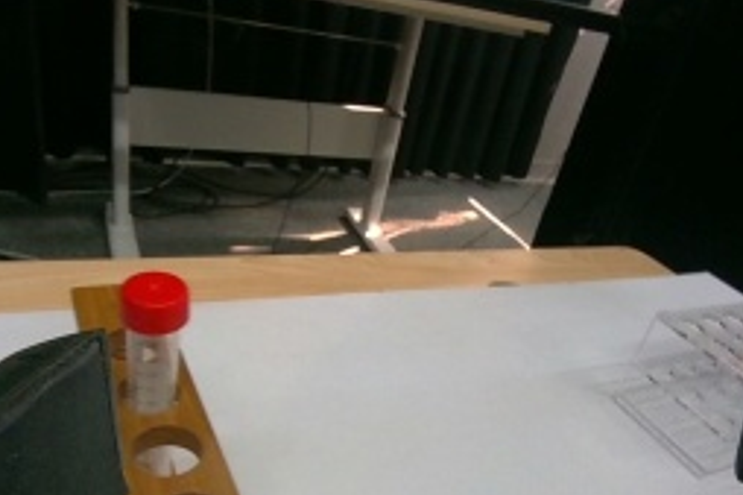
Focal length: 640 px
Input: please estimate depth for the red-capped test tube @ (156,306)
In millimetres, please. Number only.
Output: 190
